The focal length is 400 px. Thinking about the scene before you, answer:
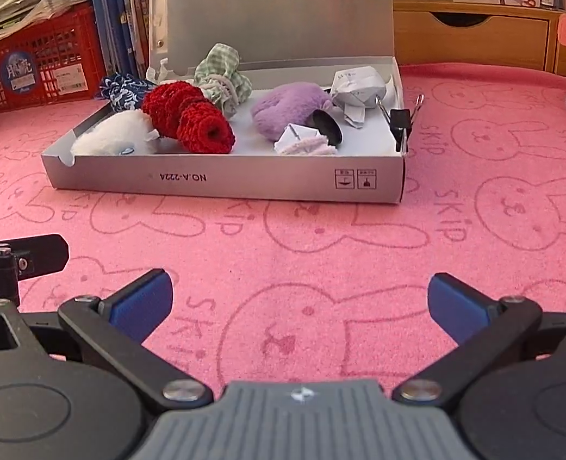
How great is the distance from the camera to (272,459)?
4.7 cm

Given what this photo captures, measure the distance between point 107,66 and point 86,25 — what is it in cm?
7.0

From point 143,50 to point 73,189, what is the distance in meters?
0.295

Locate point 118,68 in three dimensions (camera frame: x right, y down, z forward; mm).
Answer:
(-244, -228, 524)

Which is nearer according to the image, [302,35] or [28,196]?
[28,196]

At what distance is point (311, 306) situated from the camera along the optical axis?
0.661 ft

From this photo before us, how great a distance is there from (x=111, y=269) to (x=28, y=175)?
0.212 meters

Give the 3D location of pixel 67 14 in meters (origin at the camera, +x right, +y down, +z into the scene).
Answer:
(-0.312, -0.291, 0.453)

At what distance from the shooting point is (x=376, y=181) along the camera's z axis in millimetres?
246

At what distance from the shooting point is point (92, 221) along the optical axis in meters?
0.279

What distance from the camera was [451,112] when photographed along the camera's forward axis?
0.357 metres

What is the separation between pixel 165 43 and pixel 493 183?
425mm

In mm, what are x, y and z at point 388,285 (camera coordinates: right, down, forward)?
(54, 30, 205)

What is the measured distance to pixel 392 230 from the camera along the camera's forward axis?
238 mm

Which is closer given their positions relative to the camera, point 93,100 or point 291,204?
point 291,204

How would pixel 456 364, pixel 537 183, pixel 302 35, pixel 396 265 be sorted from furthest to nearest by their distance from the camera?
pixel 302 35 > pixel 537 183 > pixel 396 265 > pixel 456 364

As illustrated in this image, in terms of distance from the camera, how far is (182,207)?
0.277 metres

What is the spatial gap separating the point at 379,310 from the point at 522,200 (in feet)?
0.447

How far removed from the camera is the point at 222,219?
0.263 metres

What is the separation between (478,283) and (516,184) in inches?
4.14

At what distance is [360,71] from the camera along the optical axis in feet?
1.167

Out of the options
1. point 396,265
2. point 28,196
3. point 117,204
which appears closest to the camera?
point 396,265

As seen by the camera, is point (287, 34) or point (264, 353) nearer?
point (264, 353)
